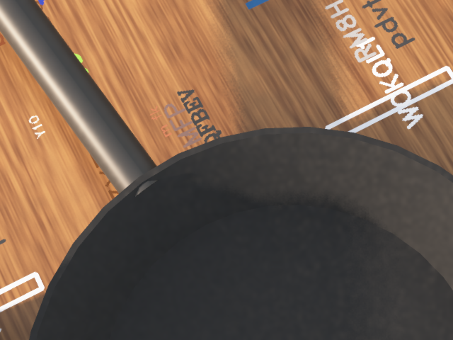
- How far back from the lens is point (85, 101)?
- 37.3 cm
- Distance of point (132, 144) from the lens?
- 37.5 cm
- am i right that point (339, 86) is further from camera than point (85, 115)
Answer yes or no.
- yes
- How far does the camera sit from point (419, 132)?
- 42.5 cm
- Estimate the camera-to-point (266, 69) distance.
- 43.5 cm
